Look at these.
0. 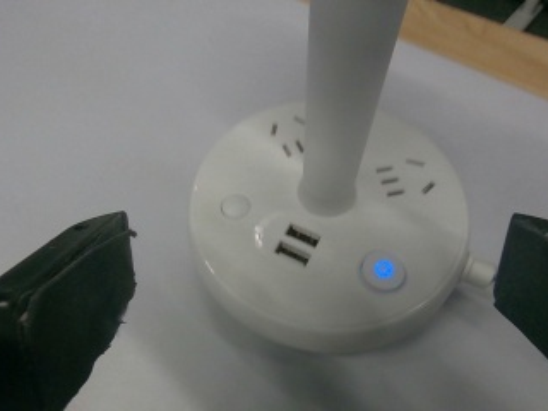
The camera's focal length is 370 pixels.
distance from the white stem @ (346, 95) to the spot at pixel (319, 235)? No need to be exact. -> 2 inches
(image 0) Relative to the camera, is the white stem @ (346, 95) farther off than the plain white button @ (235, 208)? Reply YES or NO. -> NO
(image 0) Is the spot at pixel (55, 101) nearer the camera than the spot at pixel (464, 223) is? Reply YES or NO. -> NO
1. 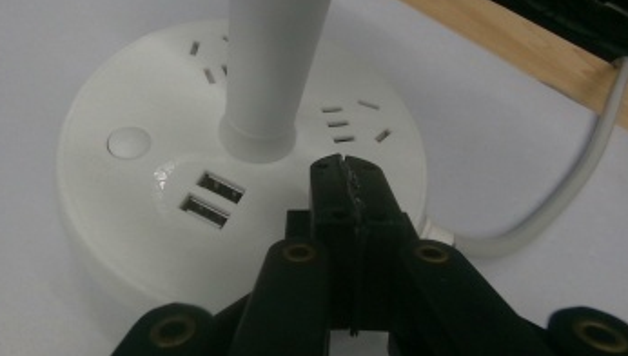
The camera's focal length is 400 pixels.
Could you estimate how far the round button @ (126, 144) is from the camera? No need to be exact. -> 4 inches
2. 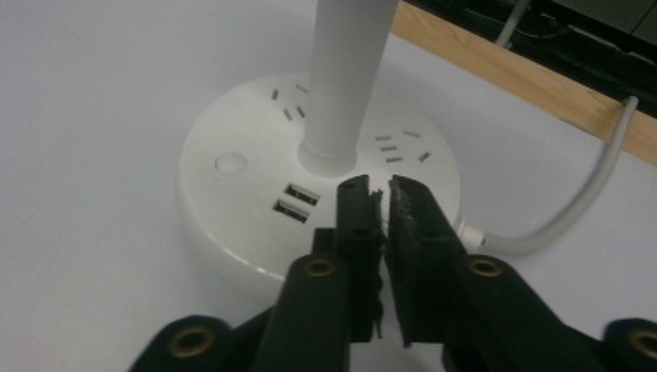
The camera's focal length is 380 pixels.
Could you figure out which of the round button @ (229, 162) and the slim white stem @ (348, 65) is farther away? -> the round button
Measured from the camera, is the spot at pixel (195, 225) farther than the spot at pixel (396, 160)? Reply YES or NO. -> NO
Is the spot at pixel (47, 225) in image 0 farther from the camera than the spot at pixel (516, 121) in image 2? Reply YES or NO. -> NO
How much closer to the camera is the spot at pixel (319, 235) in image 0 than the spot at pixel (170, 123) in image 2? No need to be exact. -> 2 inches
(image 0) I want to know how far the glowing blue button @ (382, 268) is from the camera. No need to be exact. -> 5 inches
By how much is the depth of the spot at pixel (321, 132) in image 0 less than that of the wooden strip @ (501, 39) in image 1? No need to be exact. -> 6 inches
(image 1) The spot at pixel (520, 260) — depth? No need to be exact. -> 6 inches
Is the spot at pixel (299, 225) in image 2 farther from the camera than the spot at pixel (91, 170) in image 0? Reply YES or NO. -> NO
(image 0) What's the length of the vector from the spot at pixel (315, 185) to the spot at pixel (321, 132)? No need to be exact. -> 1 inch
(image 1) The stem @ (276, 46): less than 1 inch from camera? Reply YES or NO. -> NO
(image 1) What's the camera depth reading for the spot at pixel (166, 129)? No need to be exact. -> 5 inches
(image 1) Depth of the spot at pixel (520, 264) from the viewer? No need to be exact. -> 6 inches
